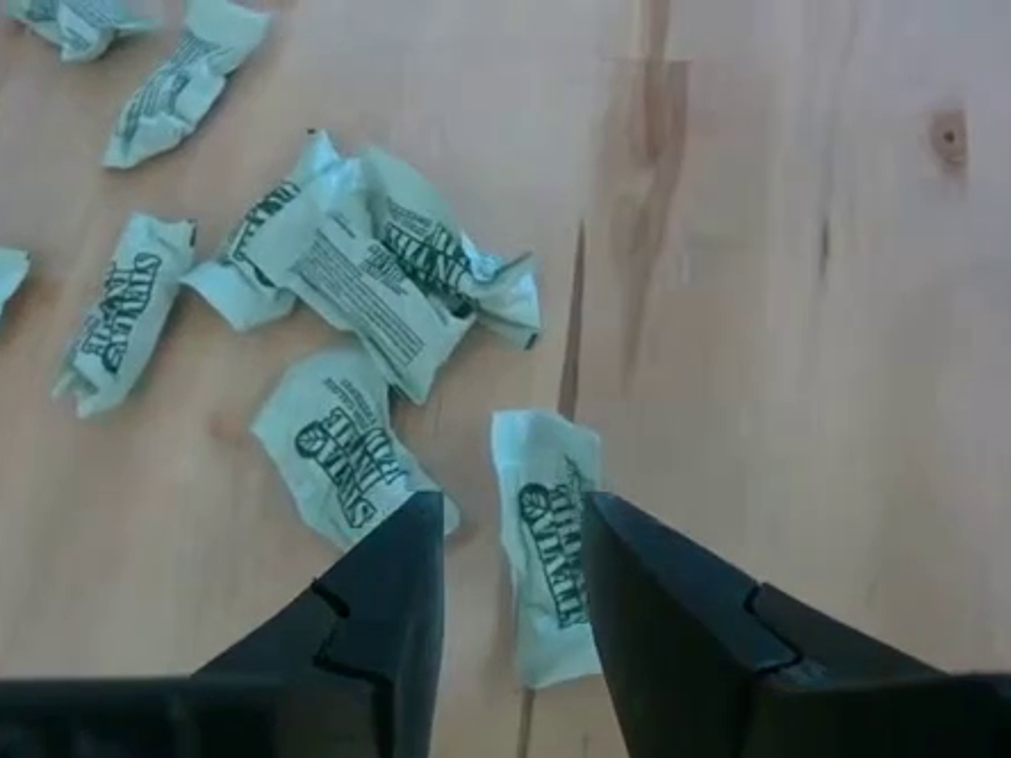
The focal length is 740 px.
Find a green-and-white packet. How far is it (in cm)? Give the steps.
Pixel: (110, 349)
Edges: (79, 414), (172, 221)
Apparent span = sqrt((172 - 79)^2 + (414 - 221)^2) = 214 px
Real span ≈ 5.2 cm
Distance from the camera = focal length * real span / apparent span = 740 * 5.2 / 214 = 18.0 cm
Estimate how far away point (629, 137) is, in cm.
18.4
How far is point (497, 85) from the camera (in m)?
0.194
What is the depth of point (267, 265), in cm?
17.5
